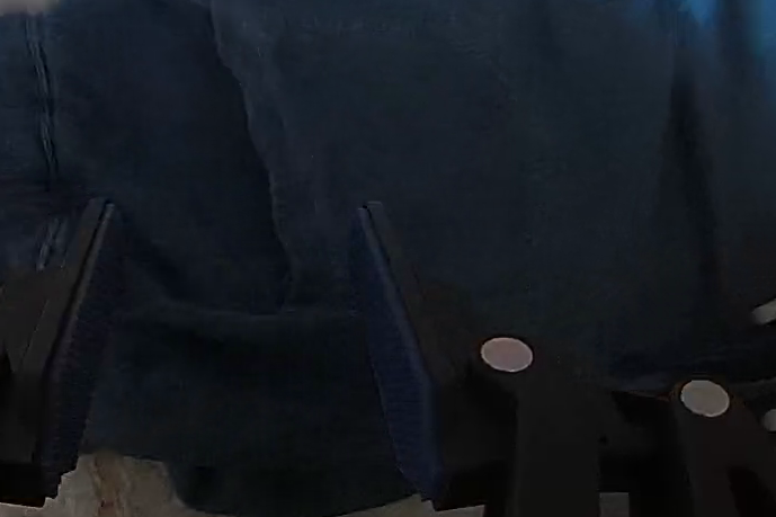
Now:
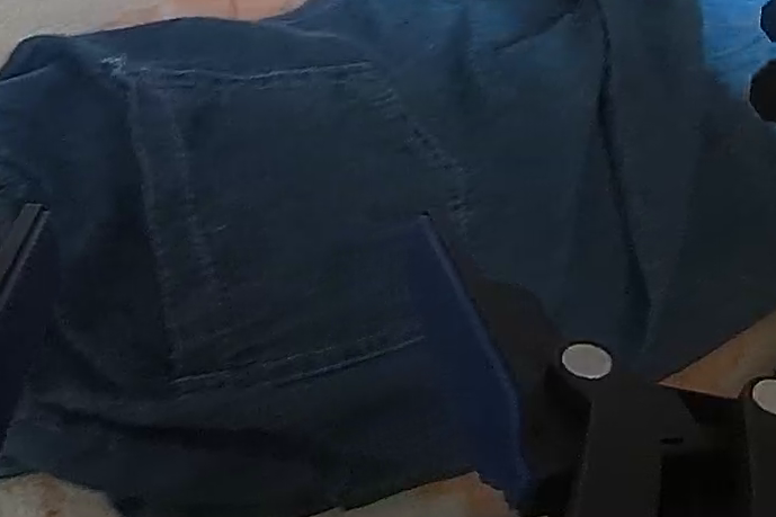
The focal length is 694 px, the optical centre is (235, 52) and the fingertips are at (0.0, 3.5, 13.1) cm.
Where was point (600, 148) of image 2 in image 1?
[674, 120]
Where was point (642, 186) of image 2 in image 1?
[714, 163]
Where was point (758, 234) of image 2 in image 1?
out of view
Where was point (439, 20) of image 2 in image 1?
out of view
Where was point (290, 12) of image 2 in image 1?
out of view
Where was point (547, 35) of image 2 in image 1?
[625, 2]
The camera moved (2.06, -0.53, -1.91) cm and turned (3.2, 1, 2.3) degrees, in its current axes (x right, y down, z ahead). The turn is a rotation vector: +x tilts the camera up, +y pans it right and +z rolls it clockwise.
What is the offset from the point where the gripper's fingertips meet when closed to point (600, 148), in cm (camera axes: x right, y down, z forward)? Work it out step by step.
Match in image 1: (674, 120)
Lens distortion: too large to triangulate
Depth ≈ 24.9 cm
Right of the camera ≈ 14.7 cm
Down from the camera ≈ 3.9 cm
Offset = (right, down, depth) − fingertips = (14.7, 3.9, 24.9) − (0.0, 3.5, 13.1) = (14.7, 0.4, 11.8) cm
Would the fingertips close on that exact spot? no
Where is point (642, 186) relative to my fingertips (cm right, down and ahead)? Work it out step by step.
Match in image 1: (714, 163)
Lens distortion: too large to triangulate
Depth ≈ 23.6 cm
Right of the camera ≈ 16.1 cm
Down from the camera ≈ 5.3 cm
Offset = (right, down, depth) − fingertips = (16.1, 5.3, 23.6) − (0.0, 3.5, 13.1) = (16.1, 1.8, 10.5) cm
Would the fingertips close on that exact spot? no
